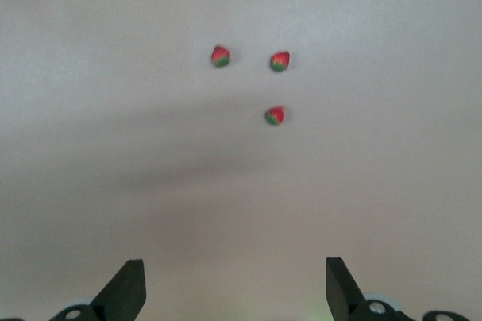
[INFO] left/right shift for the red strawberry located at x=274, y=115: 4.7 centimetres to the right
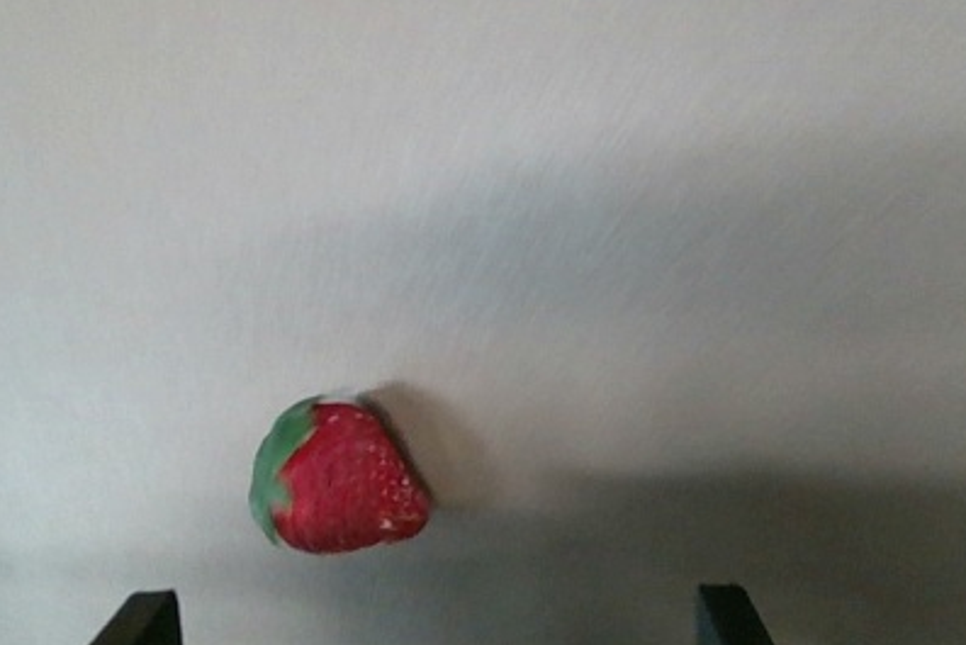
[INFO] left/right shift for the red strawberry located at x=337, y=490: 2.4 centimetres to the left
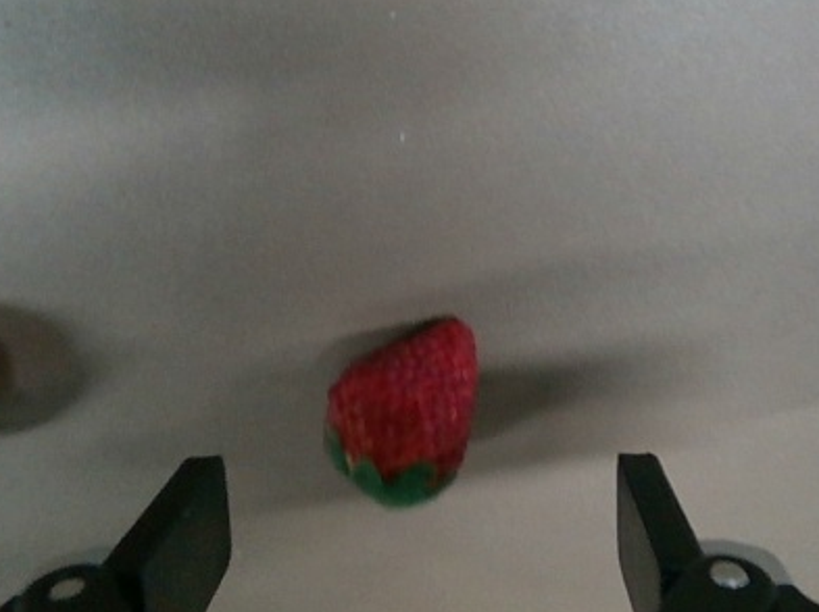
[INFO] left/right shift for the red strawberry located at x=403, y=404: 0.4 centimetres to the left
